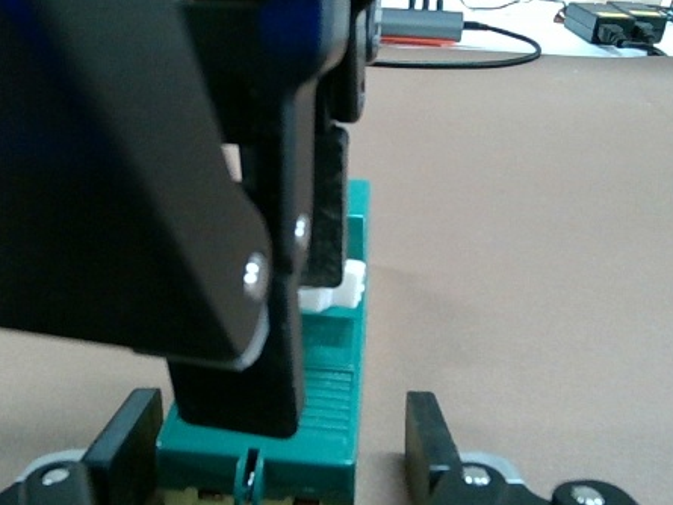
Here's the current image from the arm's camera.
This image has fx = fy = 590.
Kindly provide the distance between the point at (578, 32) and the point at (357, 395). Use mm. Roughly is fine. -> 693
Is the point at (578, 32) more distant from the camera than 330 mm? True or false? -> True
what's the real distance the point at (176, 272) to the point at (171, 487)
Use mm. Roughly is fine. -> 82
